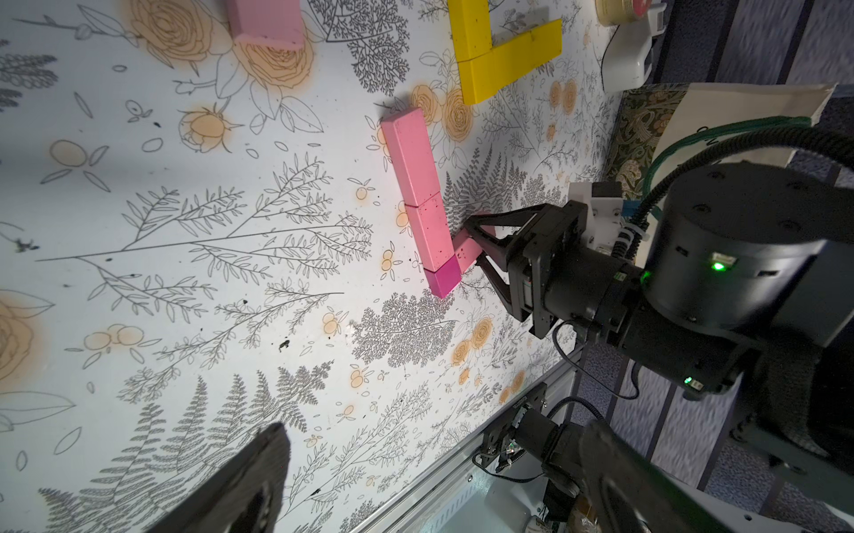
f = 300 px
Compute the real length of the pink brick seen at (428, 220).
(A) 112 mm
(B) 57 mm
B
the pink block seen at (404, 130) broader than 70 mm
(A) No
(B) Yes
A
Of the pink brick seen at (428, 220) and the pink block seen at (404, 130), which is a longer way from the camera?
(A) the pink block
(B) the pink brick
B
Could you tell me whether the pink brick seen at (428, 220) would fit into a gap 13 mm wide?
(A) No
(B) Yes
A
